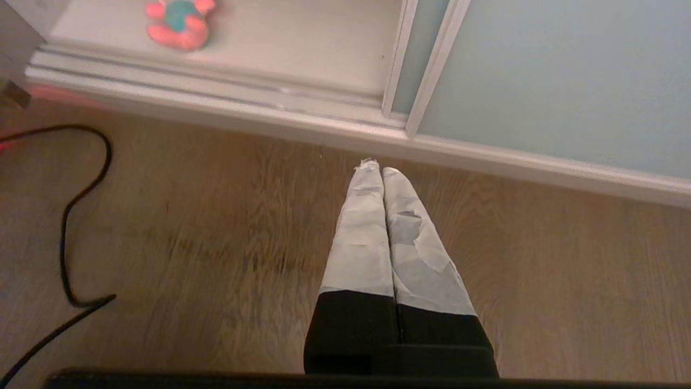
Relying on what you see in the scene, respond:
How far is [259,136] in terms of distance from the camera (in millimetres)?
743

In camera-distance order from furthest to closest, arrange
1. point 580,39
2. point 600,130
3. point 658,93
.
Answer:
1. point 600,130
2. point 658,93
3. point 580,39

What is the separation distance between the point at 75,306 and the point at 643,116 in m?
0.993

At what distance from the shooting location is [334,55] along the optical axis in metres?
0.724

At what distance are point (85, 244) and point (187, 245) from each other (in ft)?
0.625

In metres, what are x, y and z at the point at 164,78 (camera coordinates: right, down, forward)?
(-0.369, -0.236, 0.701)

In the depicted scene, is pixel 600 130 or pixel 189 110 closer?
pixel 600 130

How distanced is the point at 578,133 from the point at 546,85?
149 millimetres

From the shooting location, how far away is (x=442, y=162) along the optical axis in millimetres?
732

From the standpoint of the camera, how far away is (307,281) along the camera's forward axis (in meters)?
0.646

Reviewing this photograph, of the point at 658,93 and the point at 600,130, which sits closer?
the point at 658,93

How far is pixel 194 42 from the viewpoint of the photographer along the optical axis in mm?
683

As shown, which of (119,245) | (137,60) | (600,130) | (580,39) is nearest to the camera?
(580,39)

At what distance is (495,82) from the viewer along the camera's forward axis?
507mm

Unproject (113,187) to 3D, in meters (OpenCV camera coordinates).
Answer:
(-0.466, -0.014, 0.691)

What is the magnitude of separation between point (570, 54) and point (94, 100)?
0.873 metres

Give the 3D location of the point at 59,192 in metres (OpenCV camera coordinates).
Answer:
(-0.569, -0.004, 0.682)

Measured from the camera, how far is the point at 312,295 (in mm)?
636

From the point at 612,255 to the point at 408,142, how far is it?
1.561 ft

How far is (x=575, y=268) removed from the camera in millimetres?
684

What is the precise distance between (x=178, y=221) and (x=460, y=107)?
1.832ft

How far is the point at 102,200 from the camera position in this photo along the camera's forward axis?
26.83 inches
